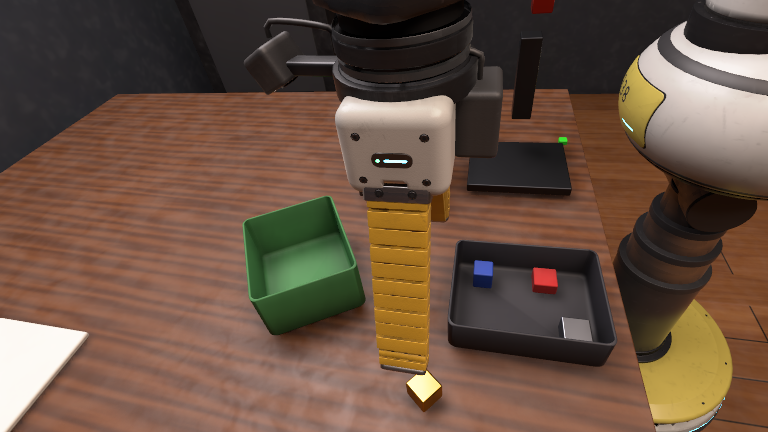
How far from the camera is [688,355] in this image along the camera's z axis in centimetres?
91.0

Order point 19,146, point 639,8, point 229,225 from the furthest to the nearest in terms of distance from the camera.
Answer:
1. point 639,8
2. point 19,146
3. point 229,225

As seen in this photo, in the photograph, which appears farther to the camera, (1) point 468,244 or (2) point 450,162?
(1) point 468,244

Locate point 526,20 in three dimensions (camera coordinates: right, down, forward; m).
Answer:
(0.794, -1.090, 2.164)

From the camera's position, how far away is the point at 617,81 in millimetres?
2282

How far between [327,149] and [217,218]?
0.843ft

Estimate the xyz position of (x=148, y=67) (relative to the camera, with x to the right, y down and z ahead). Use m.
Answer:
(-0.803, -0.506, 1.324)

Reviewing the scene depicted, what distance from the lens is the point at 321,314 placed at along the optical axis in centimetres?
49.4

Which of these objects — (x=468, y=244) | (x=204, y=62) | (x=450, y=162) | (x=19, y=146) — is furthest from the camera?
(x=204, y=62)

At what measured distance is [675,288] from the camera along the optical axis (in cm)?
74.7

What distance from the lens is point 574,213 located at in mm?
592

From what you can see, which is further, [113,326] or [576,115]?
[576,115]

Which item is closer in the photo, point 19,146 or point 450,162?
point 450,162

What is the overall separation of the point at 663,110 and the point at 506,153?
9.07 inches

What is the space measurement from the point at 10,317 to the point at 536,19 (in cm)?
244.3

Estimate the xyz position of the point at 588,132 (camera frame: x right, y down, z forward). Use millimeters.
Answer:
(1092, -446, 2073)

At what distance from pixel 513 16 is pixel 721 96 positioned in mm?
1974

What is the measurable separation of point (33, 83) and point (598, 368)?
1.359 metres

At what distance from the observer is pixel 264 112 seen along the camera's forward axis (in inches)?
37.86

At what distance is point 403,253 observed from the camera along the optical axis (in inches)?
7.98

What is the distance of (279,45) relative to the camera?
207mm

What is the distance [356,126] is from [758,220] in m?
1.996

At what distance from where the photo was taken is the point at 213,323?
1.709 ft
